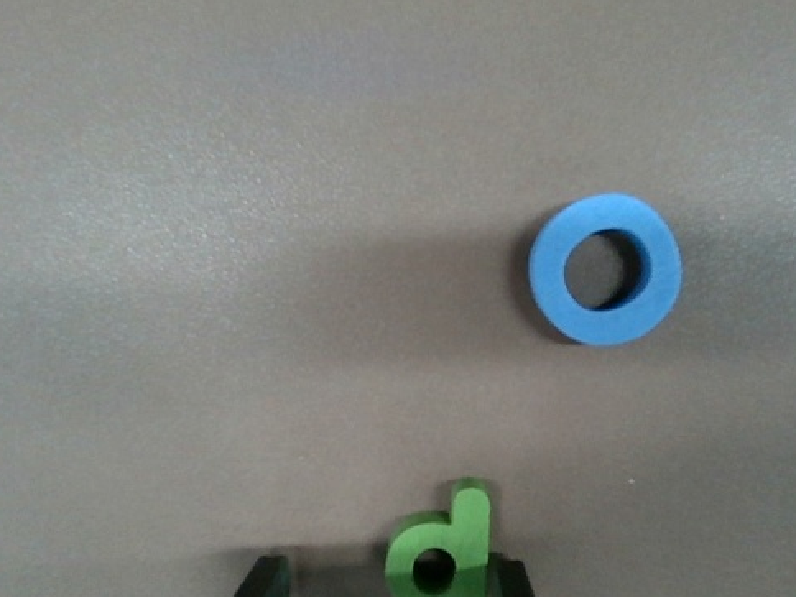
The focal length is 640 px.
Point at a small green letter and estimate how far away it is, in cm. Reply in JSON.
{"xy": [436, 551], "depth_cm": 15.7}
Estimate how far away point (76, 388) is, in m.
0.150
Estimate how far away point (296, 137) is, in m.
0.140
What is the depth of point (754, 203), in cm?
14.2
